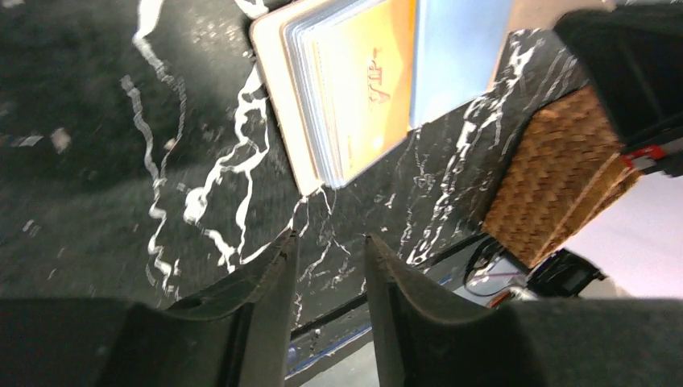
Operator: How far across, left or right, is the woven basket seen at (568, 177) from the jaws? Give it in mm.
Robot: Around 224 millimetres right.
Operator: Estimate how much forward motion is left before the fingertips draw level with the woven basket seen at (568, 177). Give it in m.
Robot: Around 0.142 metres forward.
